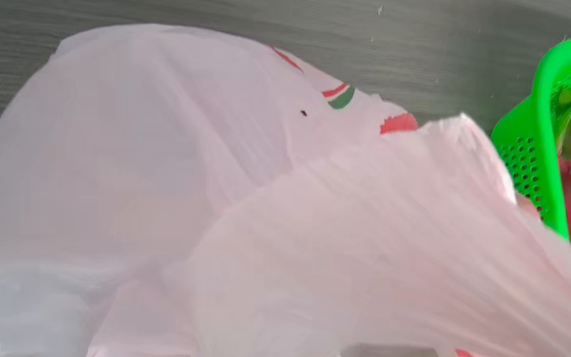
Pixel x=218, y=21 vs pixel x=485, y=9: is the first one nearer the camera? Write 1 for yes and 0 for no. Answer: 1
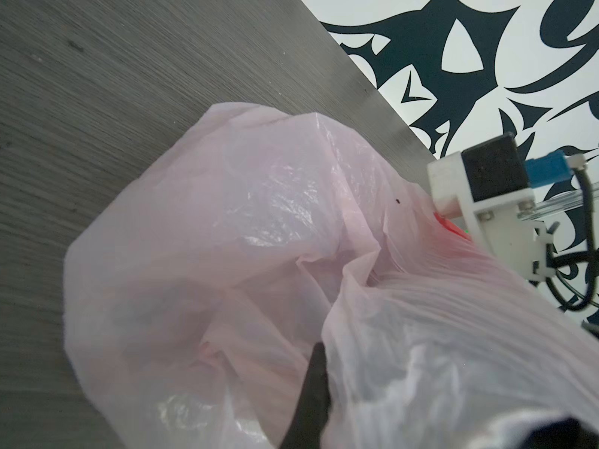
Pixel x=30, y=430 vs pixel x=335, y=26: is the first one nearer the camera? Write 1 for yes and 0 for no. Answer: 1
